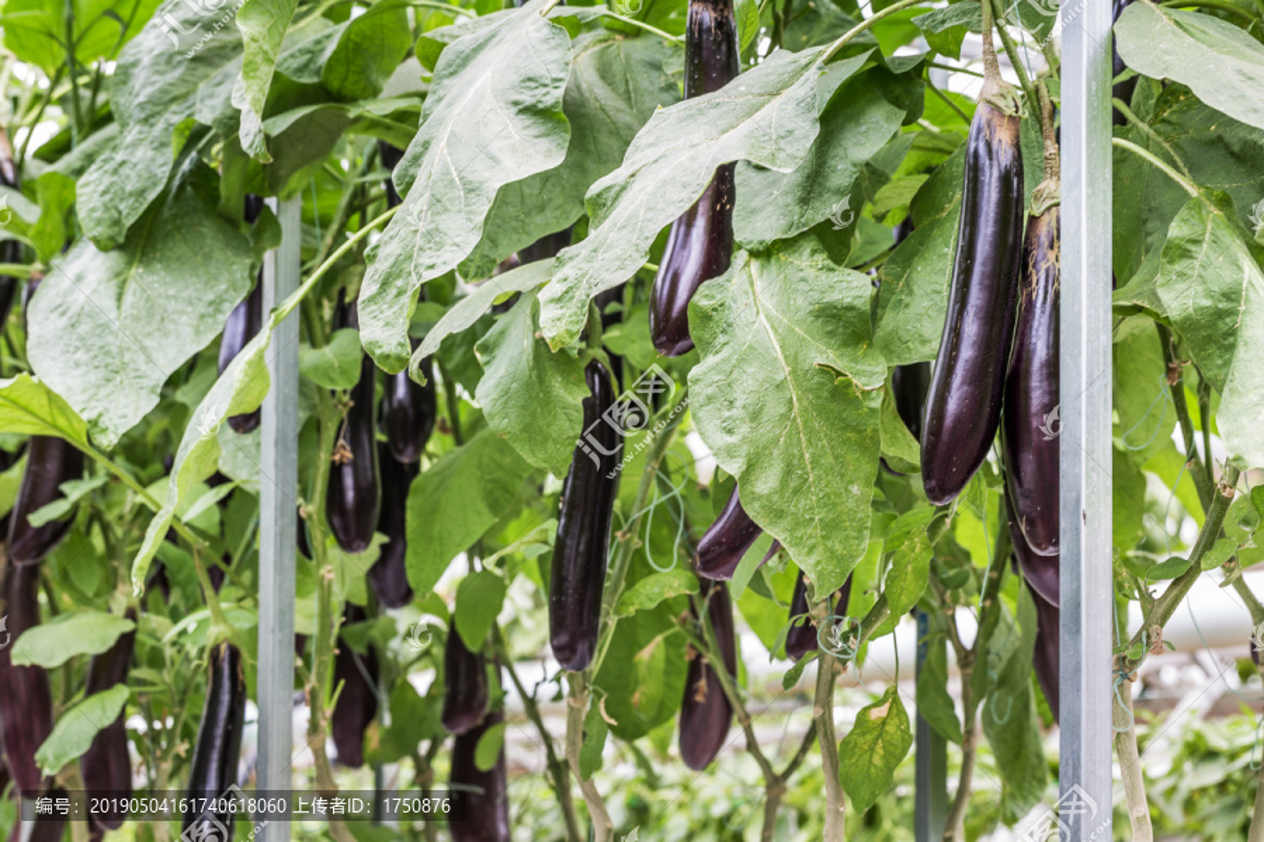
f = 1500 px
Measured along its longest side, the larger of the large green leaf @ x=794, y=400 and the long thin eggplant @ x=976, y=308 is the long thin eggplant.
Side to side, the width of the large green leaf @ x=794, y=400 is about 11.5 centimeters.
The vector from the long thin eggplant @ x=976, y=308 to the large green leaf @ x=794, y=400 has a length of 12.0 centimeters.
